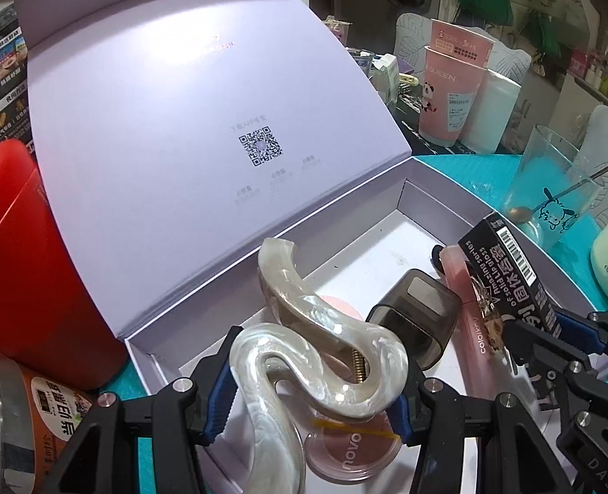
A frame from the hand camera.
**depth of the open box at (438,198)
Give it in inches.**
about 7.3 inches

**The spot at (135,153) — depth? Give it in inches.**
about 4.2 inches

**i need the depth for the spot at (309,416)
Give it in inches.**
about 5.0 inches

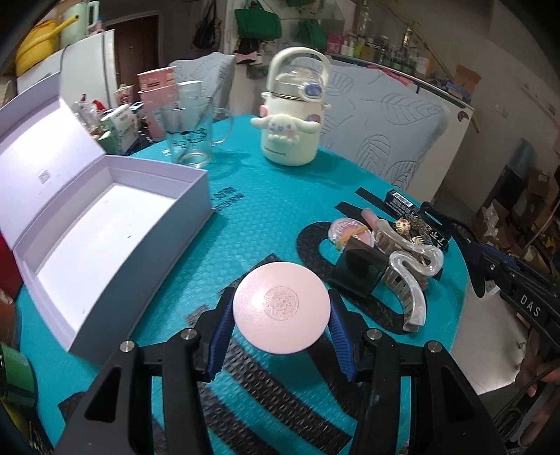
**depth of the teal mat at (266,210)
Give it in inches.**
about 10.5 inches

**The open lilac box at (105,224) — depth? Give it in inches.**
about 8.8 inches

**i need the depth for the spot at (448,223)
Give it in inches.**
about 6.5 inches

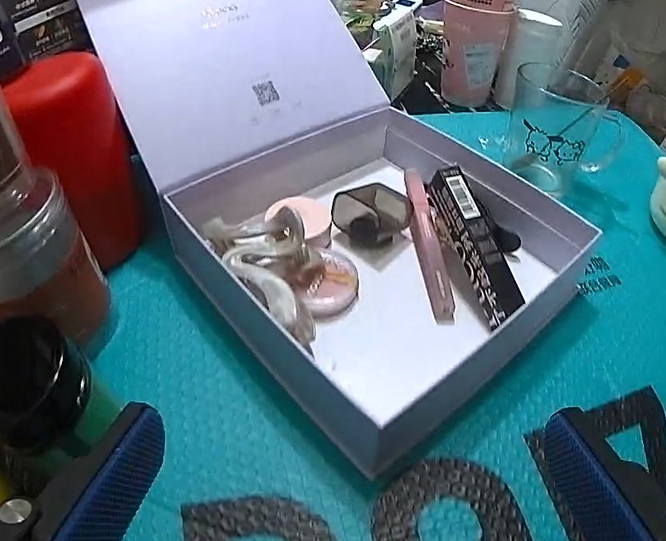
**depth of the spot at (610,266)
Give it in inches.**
about 14.4 inches

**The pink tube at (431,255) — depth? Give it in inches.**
about 13.2 inches

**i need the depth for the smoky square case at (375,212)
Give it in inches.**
about 13.7 inches

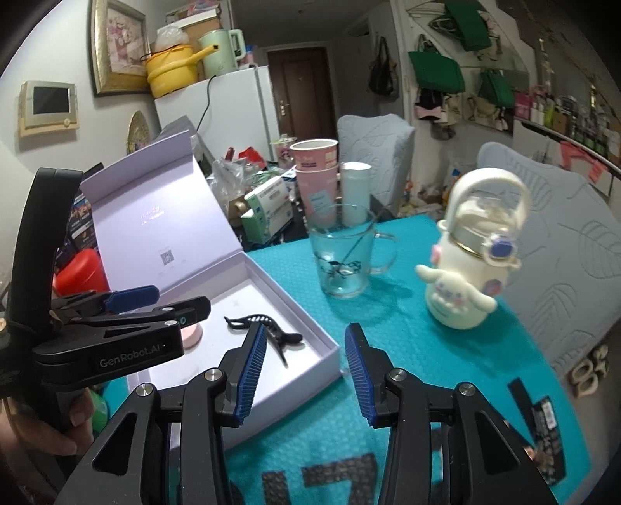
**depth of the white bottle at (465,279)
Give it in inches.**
about 8.0 inches

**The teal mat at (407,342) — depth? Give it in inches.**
about 10.3 inches

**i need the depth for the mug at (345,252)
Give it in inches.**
about 10.8 inches

